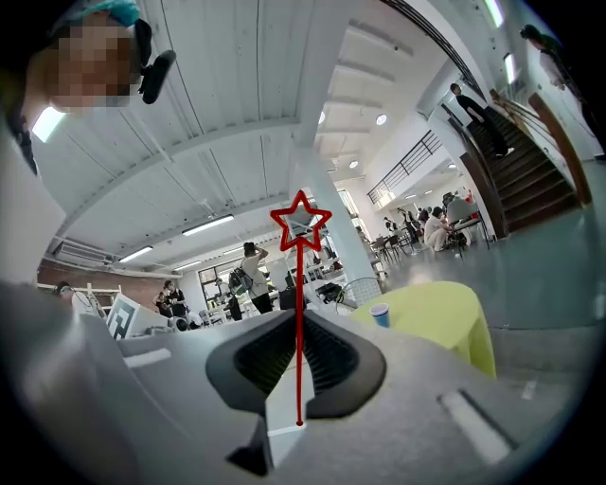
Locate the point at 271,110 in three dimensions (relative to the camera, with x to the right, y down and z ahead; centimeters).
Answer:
(-35.2, -154.5, 135.4)

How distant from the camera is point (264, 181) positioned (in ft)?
8.733

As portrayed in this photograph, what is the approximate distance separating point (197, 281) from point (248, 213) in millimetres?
3864

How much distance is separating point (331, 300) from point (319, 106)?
2.249 m

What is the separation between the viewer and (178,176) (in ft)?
5.412

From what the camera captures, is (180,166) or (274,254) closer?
(180,166)

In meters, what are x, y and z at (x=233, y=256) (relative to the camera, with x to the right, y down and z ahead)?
(-2.431, 0.609, 4.877)

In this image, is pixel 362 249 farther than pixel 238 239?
No

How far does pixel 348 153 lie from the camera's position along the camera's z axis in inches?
285.78

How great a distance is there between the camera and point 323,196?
165.8 cm

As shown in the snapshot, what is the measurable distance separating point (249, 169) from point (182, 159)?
1.050m

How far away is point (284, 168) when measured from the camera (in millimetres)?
2504

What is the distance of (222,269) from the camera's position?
4769 mm

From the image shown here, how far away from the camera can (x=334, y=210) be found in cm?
162.0

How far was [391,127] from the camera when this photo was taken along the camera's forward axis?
4.817 metres

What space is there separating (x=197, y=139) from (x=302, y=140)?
1.339 m

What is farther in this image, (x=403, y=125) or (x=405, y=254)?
(x=403, y=125)

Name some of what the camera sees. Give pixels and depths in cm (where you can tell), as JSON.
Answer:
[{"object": "cup", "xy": [381, 314], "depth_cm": 43.2}, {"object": "thin red star stick", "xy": [299, 285]}]
